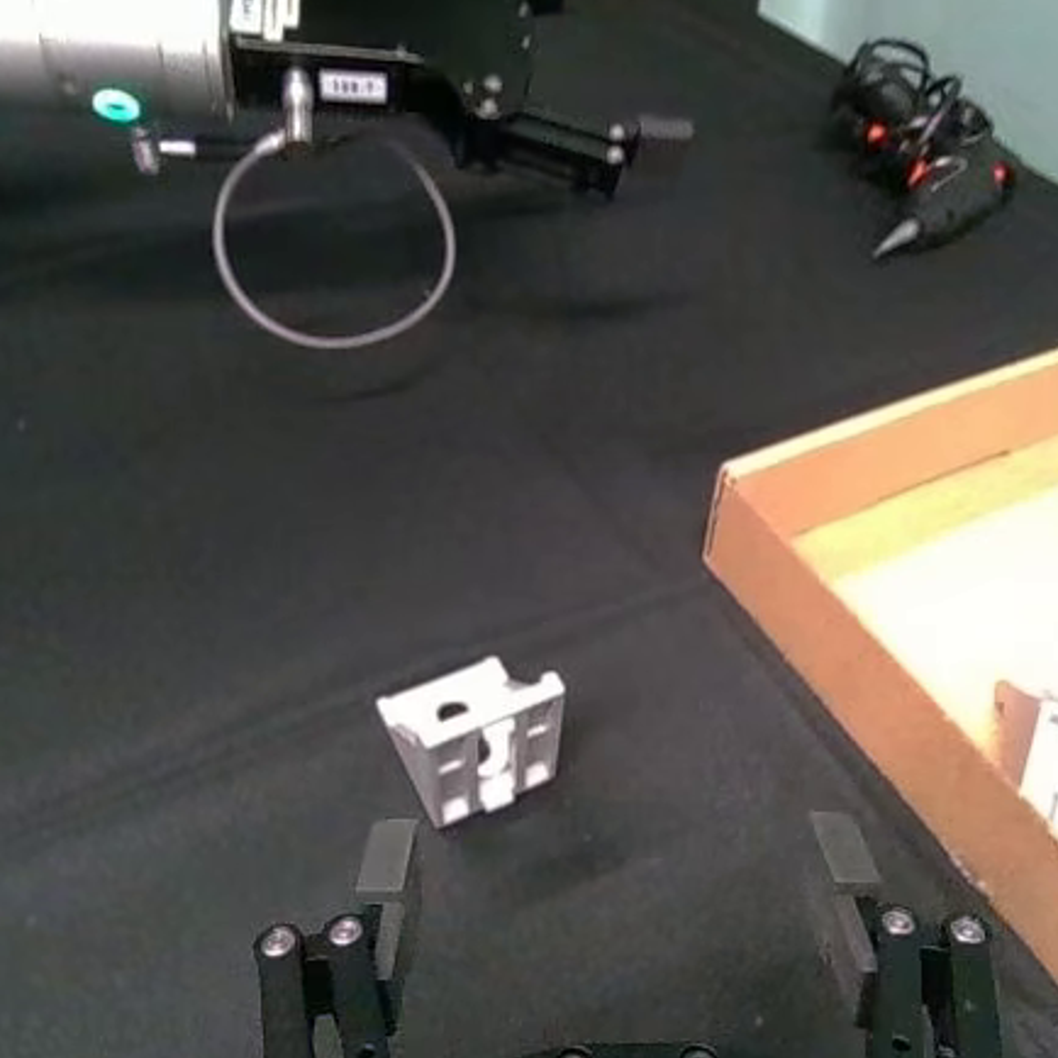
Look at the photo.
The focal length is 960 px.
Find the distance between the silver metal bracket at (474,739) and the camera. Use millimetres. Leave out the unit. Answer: 217
